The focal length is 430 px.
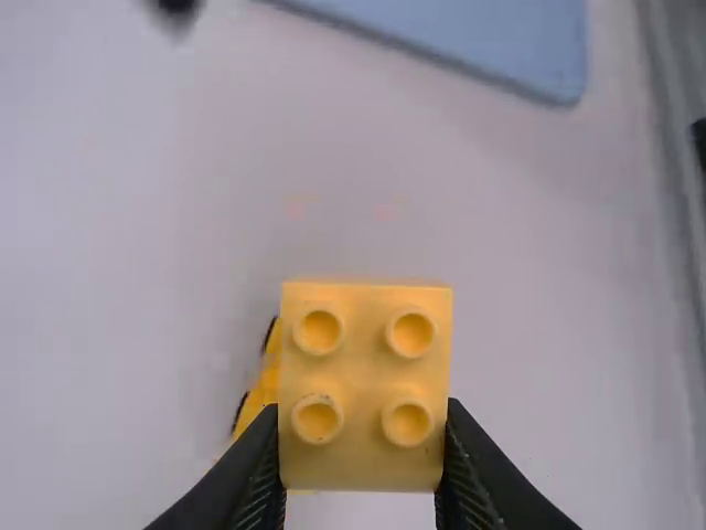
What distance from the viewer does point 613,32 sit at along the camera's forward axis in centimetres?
56.6

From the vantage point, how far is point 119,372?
24.3 centimetres

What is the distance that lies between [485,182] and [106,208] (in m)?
0.299

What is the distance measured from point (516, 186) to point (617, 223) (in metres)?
0.100

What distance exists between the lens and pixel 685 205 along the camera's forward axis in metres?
0.394

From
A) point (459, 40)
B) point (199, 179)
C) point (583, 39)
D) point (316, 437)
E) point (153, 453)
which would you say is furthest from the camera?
point (583, 39)

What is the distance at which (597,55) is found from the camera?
528mm

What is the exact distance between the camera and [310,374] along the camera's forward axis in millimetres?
79

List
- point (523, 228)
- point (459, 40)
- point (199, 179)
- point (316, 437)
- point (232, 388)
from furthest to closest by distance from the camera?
point (459, 40), point (523, 228), point (199, 179), point (232, 388), point (316, 437)

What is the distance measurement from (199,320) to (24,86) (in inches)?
9.31

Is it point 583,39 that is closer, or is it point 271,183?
point 271,183

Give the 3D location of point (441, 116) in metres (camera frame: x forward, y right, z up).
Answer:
(0.410, 0.076, 0.146)

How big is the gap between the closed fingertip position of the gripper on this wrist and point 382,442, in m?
0.015

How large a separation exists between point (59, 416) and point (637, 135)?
565mm

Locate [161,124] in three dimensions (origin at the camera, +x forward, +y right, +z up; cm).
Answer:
(33.4, -15.7, 11.3)

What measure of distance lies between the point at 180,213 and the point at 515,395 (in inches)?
10.30

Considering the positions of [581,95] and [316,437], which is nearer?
[316,437]

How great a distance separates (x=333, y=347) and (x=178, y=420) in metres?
0.201

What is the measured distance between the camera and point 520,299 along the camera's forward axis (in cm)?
32.7

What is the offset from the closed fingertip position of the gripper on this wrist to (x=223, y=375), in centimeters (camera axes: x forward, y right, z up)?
(16.0, -8.3, -2.9)

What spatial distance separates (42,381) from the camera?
23.2 centimetres

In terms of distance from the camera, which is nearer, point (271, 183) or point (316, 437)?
point (316, 437)

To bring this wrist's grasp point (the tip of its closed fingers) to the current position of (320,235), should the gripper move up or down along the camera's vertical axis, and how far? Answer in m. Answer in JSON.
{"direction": "up", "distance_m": 0.059}

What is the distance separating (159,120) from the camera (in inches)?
13.20

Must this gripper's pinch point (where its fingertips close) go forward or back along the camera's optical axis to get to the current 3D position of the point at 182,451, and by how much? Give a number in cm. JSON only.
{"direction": "forward", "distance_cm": 13.6}

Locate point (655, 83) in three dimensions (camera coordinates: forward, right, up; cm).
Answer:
(50.0, 34.4, 21.8)

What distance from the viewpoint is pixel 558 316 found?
327 millimetres
